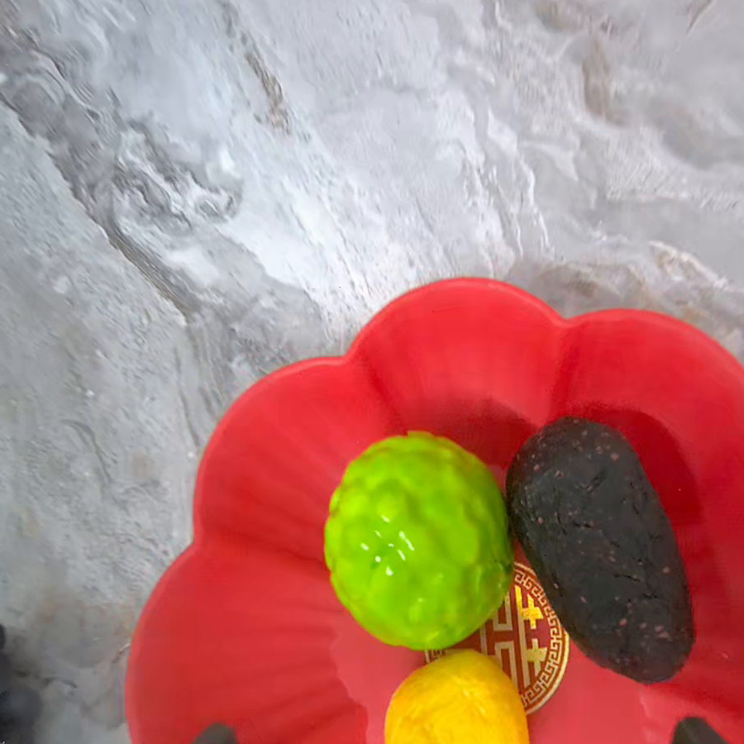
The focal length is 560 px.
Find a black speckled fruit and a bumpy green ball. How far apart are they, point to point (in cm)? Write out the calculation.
Black speckled fruit: at (589, 522), depth ≈ 18.5 cm
Bumpy green ball: at (418, 556), depth ≈ 17.6 cm
Offset across the image ≈ 5.7 cm
Depth offset = 18.5 - 17.6 = 0.9 cm
Distance = √(offset across the image² + depth offset²) = √(5.7² + 0.9²) = 5.8 cm
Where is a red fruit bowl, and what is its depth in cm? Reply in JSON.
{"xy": [468, 364], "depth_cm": 23.3}
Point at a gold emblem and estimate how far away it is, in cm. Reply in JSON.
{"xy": [523, 639], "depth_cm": 22.8}
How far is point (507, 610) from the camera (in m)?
0.232
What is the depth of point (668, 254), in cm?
26.8
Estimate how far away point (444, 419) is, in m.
0.244
